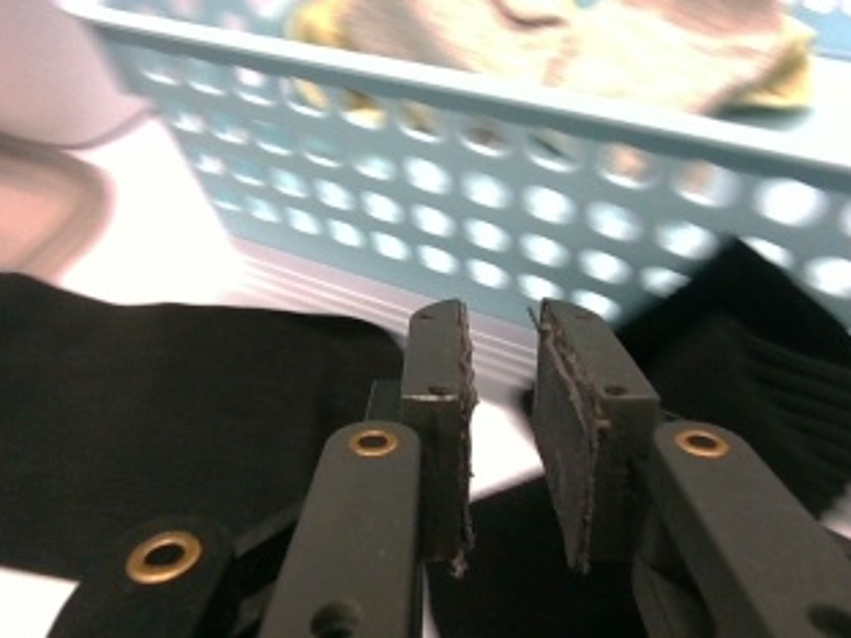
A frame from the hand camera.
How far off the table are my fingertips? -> I'd estimate 0.051 metres.
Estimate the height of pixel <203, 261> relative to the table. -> Its height is 0.000 metres.
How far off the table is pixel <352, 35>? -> It's 0.036 metres up.
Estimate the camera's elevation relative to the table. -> The camera is at 0.145 metres.
